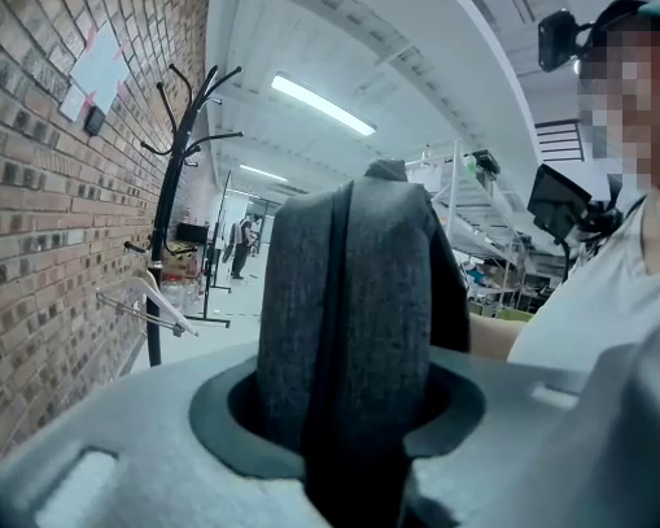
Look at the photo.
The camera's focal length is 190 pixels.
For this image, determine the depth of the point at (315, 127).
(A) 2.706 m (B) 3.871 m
(A) 2.706 m
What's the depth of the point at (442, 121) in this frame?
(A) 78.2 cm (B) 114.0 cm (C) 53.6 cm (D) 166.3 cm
(D) 166.3 cm
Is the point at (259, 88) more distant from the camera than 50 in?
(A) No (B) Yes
(B) Yes
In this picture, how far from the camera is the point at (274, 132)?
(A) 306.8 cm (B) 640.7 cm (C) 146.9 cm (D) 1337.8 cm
(A) 306.8 cm
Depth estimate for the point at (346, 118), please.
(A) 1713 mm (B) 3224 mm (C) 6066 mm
(A) 1713 mm
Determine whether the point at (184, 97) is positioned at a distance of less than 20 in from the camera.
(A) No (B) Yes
(A) No
